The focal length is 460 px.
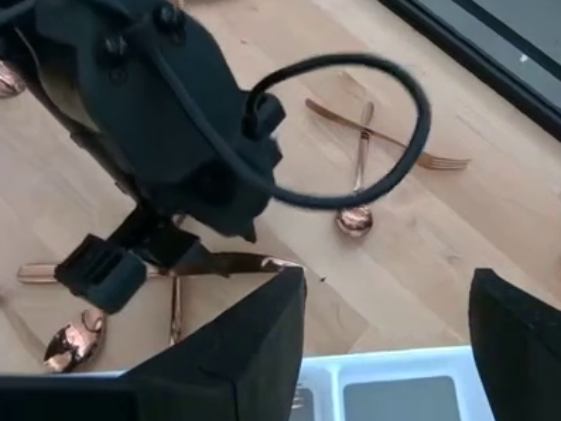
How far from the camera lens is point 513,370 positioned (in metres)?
0.077

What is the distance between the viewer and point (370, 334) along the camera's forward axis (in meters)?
0.384

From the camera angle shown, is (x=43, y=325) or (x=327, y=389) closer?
(x=327, y=389)

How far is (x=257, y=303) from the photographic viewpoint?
0.276ft

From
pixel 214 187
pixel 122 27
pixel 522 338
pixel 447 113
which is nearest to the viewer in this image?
pixel 522 338

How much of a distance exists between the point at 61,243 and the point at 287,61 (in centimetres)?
28.2

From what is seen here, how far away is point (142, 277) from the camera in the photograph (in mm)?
281

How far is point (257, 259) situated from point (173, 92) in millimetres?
239

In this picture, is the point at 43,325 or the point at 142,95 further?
the point at 43,325

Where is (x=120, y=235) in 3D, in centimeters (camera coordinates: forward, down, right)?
(29.5, 1.5, -9.6)

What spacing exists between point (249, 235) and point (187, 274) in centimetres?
6.6

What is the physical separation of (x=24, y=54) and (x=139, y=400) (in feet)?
0.757

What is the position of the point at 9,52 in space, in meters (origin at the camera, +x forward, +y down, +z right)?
(0.223, -0.071, -0.121)

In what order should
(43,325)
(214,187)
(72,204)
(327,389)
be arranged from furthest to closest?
(72,204), (43,325), (327,389), (214,187)

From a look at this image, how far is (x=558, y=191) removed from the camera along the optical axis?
44.5 centimetres

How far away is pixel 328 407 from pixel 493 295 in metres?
0.299

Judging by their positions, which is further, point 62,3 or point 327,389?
point 327,389

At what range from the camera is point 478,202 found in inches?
17.22

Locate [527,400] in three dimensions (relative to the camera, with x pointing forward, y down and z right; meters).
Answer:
(0.072, 0.032, 0.041)

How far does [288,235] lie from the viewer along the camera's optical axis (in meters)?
0.419

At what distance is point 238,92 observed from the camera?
7.98 inches

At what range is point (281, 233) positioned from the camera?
0.419m

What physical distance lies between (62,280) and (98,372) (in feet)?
0.390
